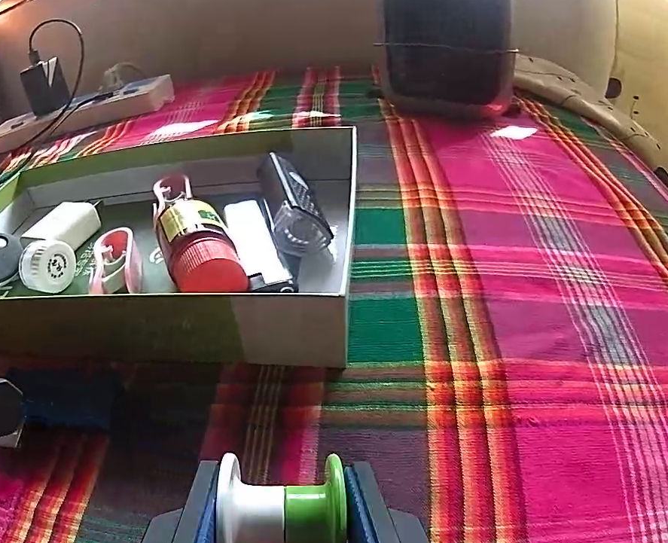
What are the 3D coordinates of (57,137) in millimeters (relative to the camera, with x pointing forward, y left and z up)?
(451, 307, 170)

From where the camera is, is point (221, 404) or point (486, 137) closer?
point (221, 404)

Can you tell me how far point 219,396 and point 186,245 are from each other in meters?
0.06

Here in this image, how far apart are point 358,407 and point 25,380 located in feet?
0.42

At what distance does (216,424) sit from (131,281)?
83mm

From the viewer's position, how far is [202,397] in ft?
0.52

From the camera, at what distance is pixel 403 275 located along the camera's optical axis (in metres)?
0.21

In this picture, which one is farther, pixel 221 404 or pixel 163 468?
pixel 221 404

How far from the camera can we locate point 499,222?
0.796ft

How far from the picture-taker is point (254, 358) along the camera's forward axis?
0.546 ft

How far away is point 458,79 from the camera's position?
352 millimetres

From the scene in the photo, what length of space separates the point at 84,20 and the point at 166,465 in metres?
0.67

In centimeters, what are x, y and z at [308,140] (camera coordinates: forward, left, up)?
(26.2, 1.3, 7.7)

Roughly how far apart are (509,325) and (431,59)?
0.26m

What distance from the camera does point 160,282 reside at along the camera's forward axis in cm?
21.2

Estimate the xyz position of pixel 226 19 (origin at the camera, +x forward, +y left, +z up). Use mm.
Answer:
(535, 127, 338)

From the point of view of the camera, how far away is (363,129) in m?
0.35

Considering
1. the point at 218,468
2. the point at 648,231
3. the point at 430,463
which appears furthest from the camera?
the point at 648,231

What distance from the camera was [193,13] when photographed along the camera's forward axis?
532mm

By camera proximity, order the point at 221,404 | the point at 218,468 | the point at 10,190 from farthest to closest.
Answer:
1. the point at 10,190
2. the point at 221,404
3. the point at 218,468

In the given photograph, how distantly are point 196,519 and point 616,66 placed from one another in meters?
0.61

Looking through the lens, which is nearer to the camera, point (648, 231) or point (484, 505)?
point (484, 505)

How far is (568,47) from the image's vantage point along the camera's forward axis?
0.49m
